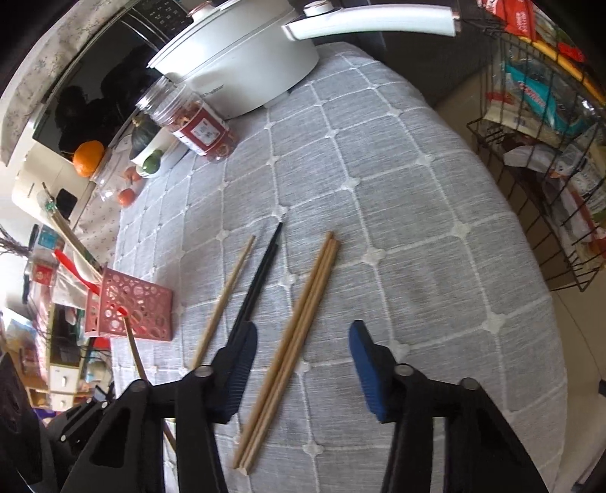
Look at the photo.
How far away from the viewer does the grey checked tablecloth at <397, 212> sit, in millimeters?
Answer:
166 mm
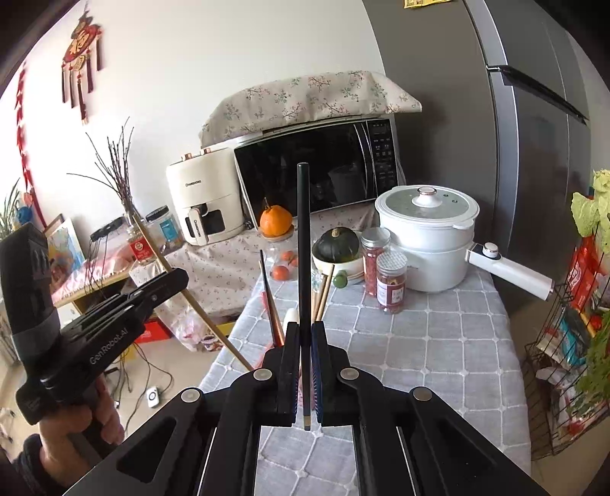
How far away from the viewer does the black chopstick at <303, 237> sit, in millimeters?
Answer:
109 mm
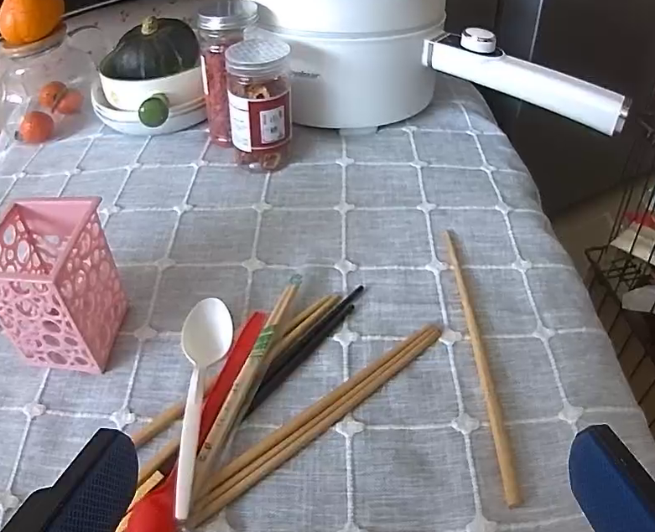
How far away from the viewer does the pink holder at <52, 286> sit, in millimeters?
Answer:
266 mm
